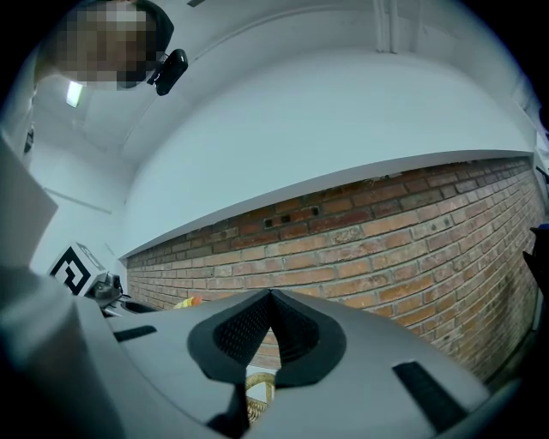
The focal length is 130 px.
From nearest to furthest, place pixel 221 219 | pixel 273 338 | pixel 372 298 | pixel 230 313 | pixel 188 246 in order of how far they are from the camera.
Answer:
pixel 230 313 < pixel 372 298 < pixel 273 338 < pixel 221 219 < pixel 188 246

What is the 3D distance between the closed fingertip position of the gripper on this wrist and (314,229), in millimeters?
394

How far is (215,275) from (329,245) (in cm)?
52.5

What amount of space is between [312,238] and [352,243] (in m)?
0.140

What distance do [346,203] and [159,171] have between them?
1433mm

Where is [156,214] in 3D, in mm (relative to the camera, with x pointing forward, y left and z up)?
(709, 791, 68)

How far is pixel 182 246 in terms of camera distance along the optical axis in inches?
28.47

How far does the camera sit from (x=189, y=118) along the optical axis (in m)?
1.035

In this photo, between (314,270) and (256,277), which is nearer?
(314,270)

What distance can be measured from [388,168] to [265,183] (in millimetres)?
424

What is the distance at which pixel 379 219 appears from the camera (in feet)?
1.264

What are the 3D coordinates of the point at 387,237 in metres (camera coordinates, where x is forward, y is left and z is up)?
(0.362, -0.392, -0.042)

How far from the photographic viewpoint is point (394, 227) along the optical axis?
0.359m

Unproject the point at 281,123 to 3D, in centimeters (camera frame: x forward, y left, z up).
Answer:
(47.2, -3.7, 42.9)

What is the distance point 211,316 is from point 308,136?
53.1 cm

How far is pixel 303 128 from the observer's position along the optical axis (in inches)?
16.77

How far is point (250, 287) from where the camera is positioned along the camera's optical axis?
1.635 feet

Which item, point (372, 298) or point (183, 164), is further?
point (183, 164)

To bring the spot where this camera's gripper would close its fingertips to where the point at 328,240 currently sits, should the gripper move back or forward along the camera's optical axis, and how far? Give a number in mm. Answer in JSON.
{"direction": "forward", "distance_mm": 332}

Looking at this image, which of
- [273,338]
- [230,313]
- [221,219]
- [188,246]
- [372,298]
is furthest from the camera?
[188,246]

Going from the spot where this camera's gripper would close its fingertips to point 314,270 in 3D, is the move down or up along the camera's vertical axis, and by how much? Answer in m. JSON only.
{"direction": "down", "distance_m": 0.107}

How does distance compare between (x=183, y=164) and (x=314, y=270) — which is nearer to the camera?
(x=314, y=270)

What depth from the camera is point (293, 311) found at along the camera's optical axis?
0.245 ft

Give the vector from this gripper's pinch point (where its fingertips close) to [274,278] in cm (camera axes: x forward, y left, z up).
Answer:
(36.7, -1.4, -15.0)

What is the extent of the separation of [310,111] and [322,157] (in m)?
0.278

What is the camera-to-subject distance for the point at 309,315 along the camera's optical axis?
64 mm

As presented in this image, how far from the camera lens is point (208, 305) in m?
0.074
